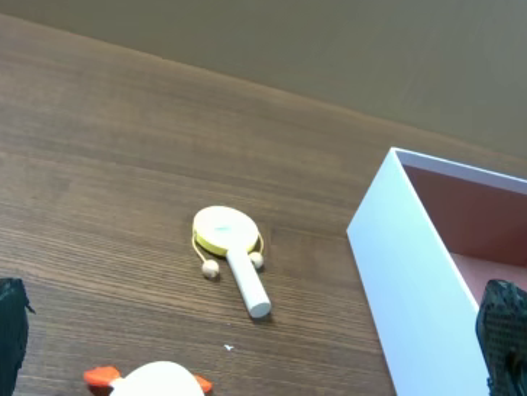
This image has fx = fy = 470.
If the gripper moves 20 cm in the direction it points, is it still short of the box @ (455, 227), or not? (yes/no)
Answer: yes
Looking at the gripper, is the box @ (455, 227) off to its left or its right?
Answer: right
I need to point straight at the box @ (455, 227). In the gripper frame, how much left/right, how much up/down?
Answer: right 17.1 cm; down 17.7 cm
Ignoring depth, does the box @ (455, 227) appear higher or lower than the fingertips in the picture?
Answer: higher
